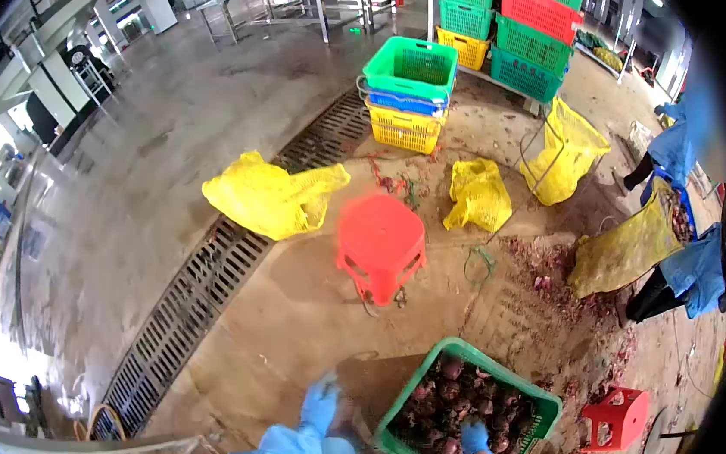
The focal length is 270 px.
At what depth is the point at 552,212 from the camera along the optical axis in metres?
1.127

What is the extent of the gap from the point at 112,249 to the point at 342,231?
1.642m

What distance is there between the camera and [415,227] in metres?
0.875

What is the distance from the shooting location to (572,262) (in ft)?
3.240

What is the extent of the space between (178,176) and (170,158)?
217mm

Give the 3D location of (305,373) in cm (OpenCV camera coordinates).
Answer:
(-22.2, 58.5, 92.4)

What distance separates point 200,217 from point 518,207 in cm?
171.7

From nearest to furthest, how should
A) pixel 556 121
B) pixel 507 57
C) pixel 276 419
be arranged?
pixel 556 121 → pixel 276 419 → pixel 507 57

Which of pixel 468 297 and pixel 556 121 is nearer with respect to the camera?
pixel 556 121

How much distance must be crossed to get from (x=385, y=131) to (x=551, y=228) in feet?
3.320

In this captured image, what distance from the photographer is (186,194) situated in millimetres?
1381

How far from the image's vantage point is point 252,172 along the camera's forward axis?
102.6cm

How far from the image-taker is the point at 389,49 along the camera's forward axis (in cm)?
132.3

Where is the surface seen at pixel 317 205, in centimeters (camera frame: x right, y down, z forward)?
(-19.5, -9.2, 112.9)

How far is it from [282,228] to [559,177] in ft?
4.065

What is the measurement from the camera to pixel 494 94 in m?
1.663

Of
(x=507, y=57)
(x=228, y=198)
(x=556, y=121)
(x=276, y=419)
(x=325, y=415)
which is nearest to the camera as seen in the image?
(x=325, y=415)

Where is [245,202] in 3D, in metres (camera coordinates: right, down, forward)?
(-0.500, -0.108, 1.051)

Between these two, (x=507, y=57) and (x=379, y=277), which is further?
(x=507, y=57)

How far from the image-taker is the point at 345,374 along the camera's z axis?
0.896 m

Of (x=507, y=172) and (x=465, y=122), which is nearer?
(x=507, y=172)

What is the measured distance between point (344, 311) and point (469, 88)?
1.784 m

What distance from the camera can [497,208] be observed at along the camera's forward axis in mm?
1113
